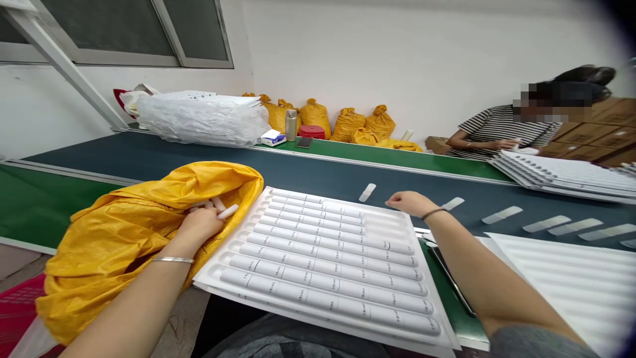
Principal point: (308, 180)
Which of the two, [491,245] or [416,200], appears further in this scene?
[491,245]

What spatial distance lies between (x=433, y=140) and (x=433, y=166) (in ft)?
5.179

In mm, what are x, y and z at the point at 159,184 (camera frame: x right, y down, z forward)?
(-327, 12, 343)

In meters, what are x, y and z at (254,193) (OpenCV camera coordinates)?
(-0.139, 0.045, 0.407)

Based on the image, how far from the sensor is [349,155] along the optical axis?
35.24 inches

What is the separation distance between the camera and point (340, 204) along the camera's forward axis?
17.67 inches

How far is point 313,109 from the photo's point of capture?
2.055 metres

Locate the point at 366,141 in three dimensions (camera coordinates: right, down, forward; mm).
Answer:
(713, -634, 1905)

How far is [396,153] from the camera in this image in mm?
1023

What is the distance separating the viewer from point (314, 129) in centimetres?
170.7

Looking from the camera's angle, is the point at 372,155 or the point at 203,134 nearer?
the point at 203,134

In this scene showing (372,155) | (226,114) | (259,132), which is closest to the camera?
(226,114)

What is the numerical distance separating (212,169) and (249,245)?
10.12 inches

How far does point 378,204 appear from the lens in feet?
1.828

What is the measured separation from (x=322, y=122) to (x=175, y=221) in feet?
6.959

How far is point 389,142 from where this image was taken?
1.331 metres

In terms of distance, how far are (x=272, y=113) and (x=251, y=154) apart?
1375mm

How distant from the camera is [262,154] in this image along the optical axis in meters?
0.864

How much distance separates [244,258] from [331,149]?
2.578 feet

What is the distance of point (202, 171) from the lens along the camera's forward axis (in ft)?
1.248

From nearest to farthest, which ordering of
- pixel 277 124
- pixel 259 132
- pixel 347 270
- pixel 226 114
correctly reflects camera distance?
pixel 347 270 → pixel 226 114 → pixel 259 132 → pixel 277 124

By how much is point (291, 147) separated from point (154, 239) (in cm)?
74.1

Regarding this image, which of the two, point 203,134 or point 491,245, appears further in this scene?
point 203,134
